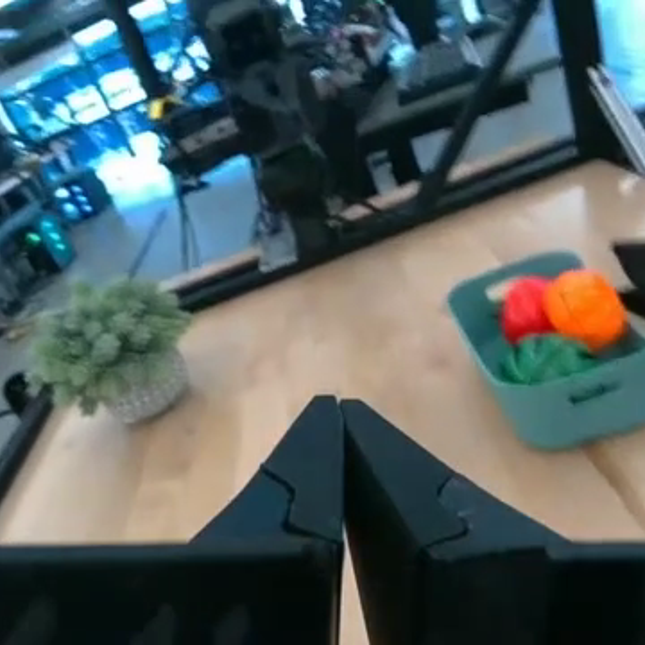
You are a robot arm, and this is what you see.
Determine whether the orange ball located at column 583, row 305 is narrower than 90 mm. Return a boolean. True
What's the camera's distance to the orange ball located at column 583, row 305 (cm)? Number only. 36.5
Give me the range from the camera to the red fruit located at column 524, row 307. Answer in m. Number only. 0.413
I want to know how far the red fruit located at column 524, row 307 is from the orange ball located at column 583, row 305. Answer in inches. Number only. 2.0
